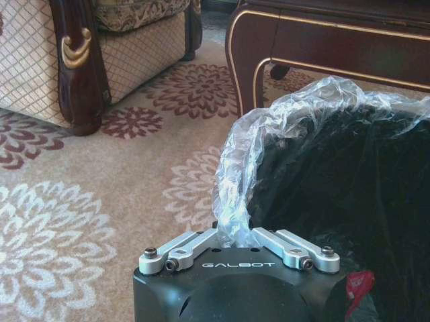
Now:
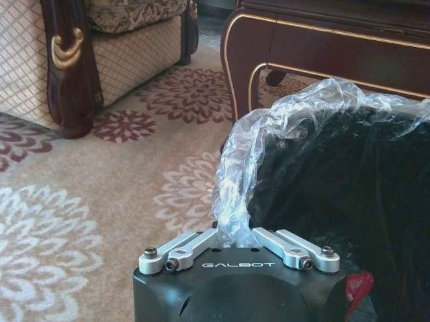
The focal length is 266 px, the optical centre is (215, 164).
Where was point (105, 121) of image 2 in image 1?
[113, 118]
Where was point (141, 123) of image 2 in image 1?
[148, 119]
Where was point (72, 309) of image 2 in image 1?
[90, 296]
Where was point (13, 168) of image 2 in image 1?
[28, 165]
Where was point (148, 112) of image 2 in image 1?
[154, 108]
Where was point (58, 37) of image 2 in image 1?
[68, 38]
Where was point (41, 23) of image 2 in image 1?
[51, 25]
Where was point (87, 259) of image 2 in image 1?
[101, 250]
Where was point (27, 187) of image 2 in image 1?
[42, 183]
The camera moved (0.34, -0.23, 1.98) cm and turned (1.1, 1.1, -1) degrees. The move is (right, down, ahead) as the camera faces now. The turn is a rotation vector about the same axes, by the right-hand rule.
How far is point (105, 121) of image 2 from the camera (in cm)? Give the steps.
In image 1: (113, 118)
Lens distortion: small
Without the rotation = (113, 118) rotated by (-1.1, -1.1, 1) degrees = (108, 121)
Shift in x = 108 - 105 = 3 px, too small to triangulate
Depth ≈ 94.9 cm
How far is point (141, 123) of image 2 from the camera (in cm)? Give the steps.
In image 1: (148, 119)
Lens distortion: small
Without the rotation = (148, 119) rotated by (-1.1, -1.1, 1) degrees = (144, 123)
Shift in x = 144 - 141 = 3 px, too small to triangulate
Depth ≈ 96.1 cm
